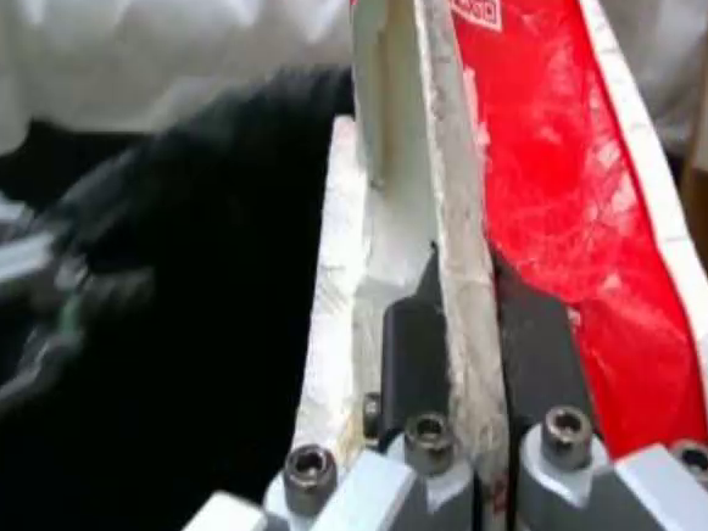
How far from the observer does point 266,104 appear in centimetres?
24.9

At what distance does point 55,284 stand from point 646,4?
59.4cm

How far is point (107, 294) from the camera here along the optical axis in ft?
0.794

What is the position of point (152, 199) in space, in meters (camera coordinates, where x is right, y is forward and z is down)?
(-0.080, 0.248, -0.020)

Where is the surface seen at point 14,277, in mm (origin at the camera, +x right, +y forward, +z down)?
(-111, 205, 3)

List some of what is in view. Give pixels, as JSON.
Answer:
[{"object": "packet", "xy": [551, 167]}]

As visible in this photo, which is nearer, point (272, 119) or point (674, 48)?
point (272, 119)

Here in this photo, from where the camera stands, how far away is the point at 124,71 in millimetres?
485

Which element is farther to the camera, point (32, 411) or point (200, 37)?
point (200, 37)

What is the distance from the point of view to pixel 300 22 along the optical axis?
0.520 m

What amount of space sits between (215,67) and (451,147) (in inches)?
16.60

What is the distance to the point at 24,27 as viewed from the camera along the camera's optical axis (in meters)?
0.444

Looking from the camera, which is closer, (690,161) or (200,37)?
(200,37)

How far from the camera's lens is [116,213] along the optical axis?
0.244 metres

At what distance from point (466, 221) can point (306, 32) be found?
1.432ft

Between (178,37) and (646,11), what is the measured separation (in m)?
0.465

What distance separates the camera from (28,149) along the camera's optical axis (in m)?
0.492

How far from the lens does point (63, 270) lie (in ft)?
0.734
